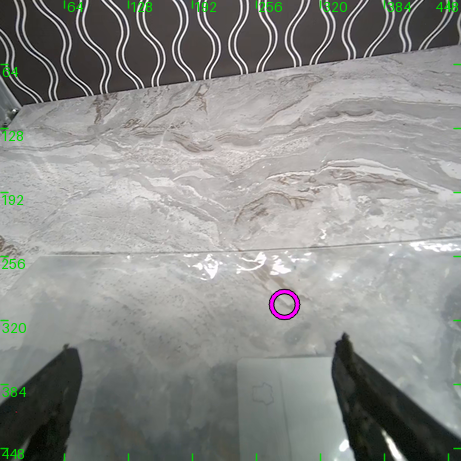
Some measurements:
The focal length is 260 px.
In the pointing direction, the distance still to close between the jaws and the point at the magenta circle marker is 58 mm.
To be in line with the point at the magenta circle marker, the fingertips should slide 49 mm to the right.
